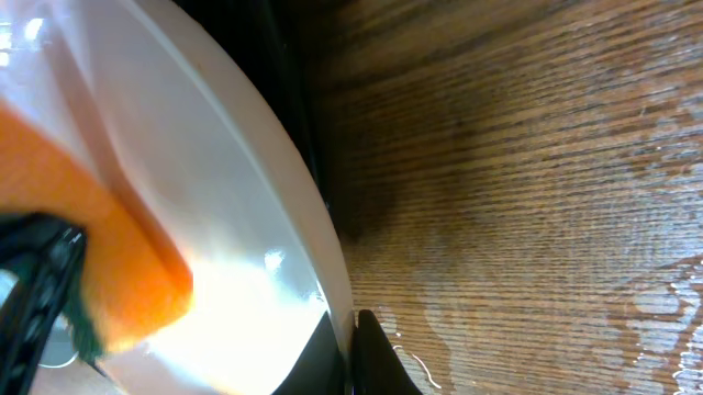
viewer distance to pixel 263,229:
11.2 cm
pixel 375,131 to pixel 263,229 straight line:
4.6 cm
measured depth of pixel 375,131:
9.8 cm
